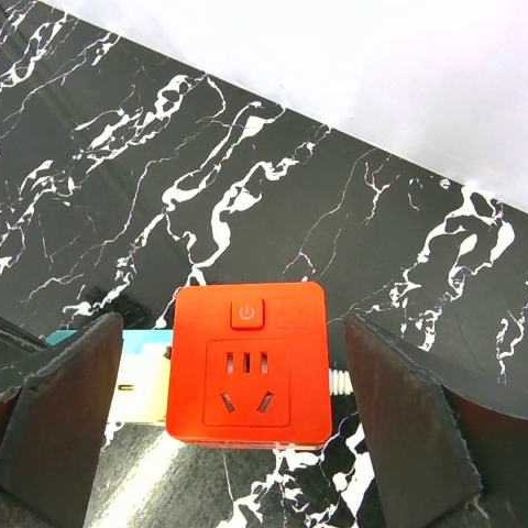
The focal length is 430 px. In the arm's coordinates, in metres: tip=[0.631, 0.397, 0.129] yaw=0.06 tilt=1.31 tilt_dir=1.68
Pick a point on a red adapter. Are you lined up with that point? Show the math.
Red adapter: pixel (251, 363)
Where the gripper would land if lowered straight down: (235, 331)
Error right in the image ≈ 0.005 m
Error up in the image ≈ -0.012 m
Image right, in the arm's axes = (cos(yaw), sin(yaw)) = (cos(0.06), sin(0.06)) = (0.998, 0.060)
Image up, in the arm's axes = (-sin(yaw), cos(yaw)) = (-0.060, 0.998)
Move = error right × image right + error up × image up = 0.005 × (0.998, 0.060) + (-0.012) × (-0.060, 0.998) = (0.006, -0.012) m
Target = tip + move = (0.631, 0.397) + (0.006, -0.012) = (0.637, 0.385) m
Length of the move = √(0.006² + (-0.012)²) = 0.013 m
Lined up (within 0.02 m)? 0.013 < 0.02, so yes
